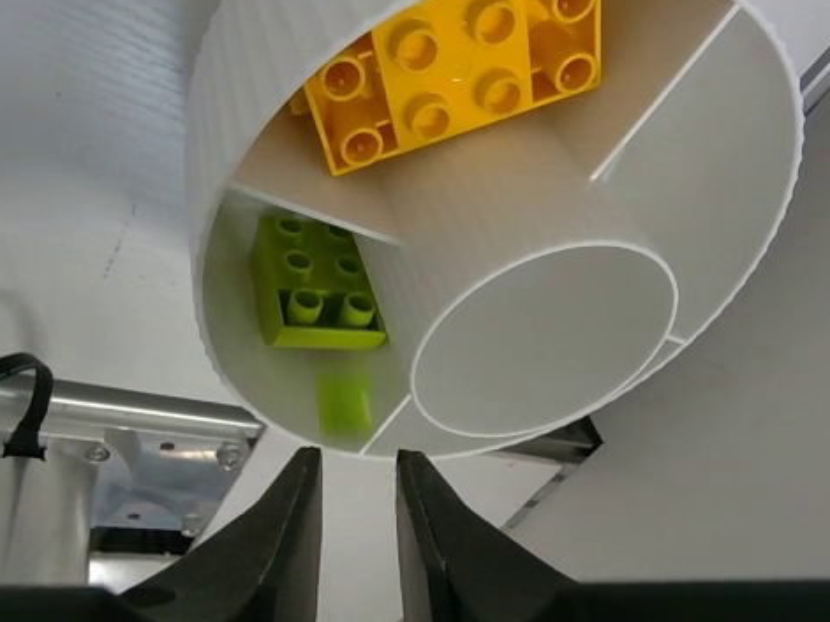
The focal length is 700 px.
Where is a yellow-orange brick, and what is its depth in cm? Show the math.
Pixel: (453, 57)
Opposite edges: (309, 112), (601, 11)
Size in the image = √((601 - 309)² + (112 - 11)²) = 309 px
True size ≈ 6.4 cm
Depth = focal length × true size / size in the image = 700 × 6.4 / 309 = 14.5 cm
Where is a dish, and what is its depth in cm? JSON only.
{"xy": [217, 117], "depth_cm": 14.4}
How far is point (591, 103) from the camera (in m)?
0.15
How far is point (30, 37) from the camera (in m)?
0.19
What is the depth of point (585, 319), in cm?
16.8
